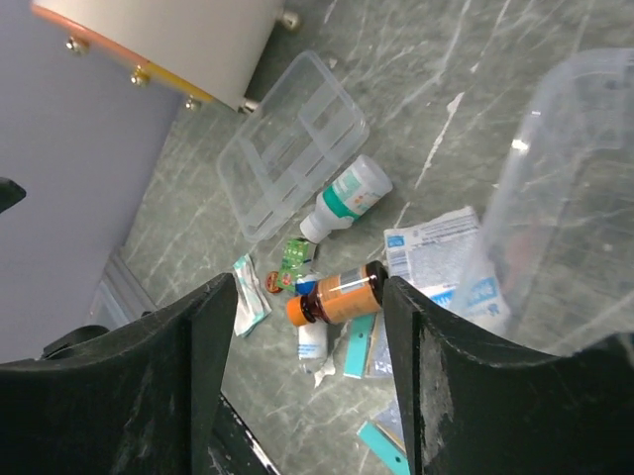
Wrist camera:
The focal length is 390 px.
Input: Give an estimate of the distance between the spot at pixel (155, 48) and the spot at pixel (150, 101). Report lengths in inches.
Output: 12.9 in
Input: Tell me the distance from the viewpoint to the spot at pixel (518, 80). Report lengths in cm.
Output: 33.2 cm
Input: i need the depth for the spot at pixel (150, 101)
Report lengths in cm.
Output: 67.9 cm
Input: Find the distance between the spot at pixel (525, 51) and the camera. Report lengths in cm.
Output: 33.3 cm
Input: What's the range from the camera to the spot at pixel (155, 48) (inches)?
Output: 15.2 in
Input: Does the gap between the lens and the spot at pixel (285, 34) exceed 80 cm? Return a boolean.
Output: false
